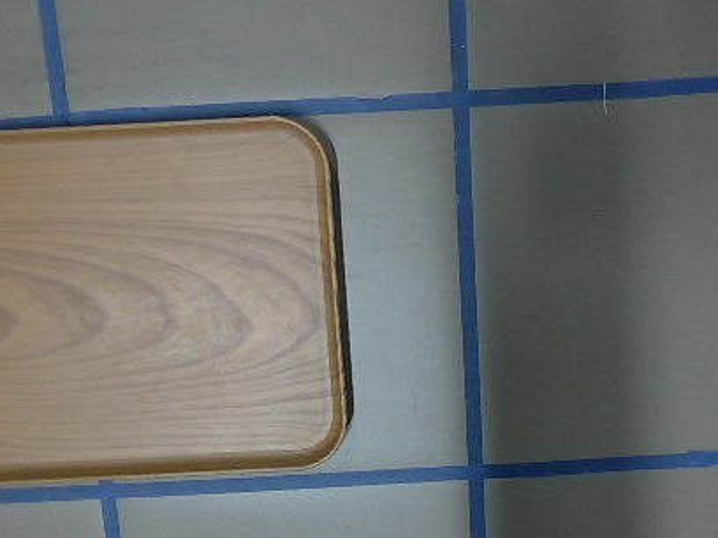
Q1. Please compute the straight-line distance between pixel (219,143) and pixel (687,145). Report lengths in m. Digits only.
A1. 0.287

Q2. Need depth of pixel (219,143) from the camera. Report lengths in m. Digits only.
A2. 0.508

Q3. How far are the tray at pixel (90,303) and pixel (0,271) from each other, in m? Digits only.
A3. 0.059

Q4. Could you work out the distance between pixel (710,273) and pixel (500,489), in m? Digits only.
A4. 0.195

